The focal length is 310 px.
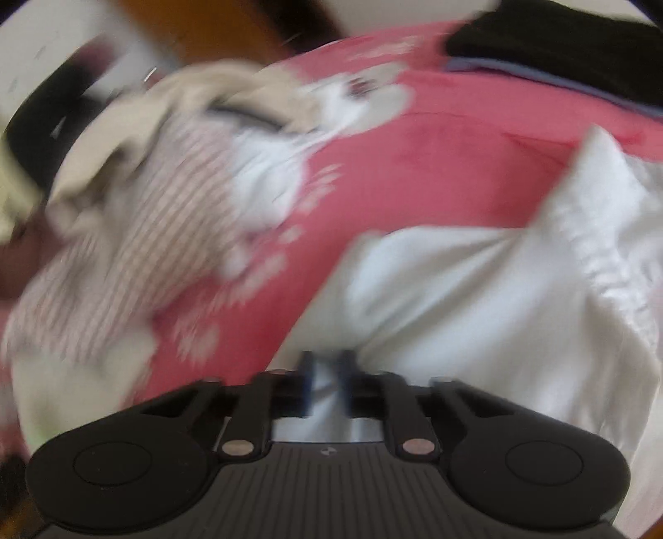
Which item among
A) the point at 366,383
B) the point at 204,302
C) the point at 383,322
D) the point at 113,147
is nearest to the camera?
the point at 366,383

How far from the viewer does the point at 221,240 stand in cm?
22.3

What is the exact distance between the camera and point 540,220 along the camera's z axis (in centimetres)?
12.1

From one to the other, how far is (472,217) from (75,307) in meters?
0.341

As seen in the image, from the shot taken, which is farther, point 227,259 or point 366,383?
point 227,259

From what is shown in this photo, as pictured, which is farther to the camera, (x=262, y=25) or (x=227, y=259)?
(x=262, y=25)

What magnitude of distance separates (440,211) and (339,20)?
1624 mm

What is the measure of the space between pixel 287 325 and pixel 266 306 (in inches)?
1.06

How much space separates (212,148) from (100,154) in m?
0.092

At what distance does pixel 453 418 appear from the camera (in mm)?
67

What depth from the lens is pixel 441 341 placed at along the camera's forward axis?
0.410 ft

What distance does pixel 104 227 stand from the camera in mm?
192

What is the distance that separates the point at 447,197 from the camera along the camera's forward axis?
17.7 centimetres

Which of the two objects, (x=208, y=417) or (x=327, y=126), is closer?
(x=208, y=417)

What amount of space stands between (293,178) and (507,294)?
0.662 ft

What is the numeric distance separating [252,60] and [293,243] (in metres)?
1.936

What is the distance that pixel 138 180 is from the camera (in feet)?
0.697

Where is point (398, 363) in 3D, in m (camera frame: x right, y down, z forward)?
(0.029, 0.034, 0.129)

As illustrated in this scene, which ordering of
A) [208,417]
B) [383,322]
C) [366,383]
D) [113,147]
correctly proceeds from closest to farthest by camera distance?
[208,417] < [366,383] < [383,322] < [113,147]

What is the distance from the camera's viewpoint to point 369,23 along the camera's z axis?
42.22 inches

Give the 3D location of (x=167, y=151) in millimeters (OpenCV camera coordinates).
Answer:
(-130, -107, 205)

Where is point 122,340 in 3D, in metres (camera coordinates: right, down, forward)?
(-0.199, 0.052, 0.244)

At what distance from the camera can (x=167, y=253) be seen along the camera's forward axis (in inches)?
8.50
